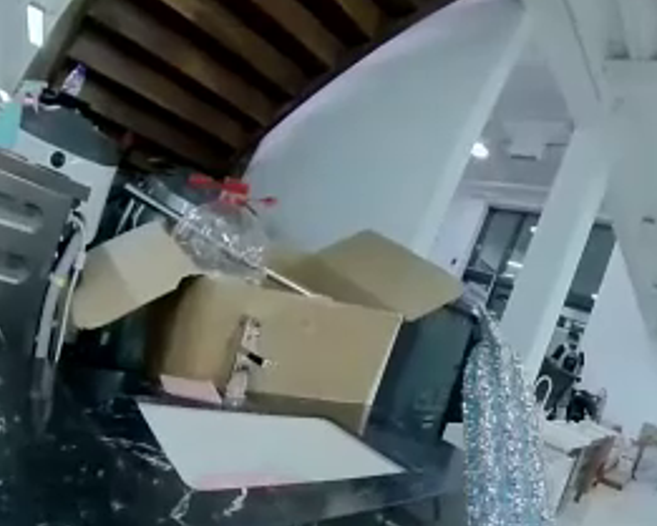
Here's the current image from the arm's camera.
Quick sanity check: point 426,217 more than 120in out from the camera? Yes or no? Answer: No.
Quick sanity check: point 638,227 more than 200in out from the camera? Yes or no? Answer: No.
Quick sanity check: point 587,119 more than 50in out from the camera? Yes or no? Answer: Yes.
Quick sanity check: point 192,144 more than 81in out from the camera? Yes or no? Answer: Yes.
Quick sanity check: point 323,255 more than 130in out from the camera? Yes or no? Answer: No.
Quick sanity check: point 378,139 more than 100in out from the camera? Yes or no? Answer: No.
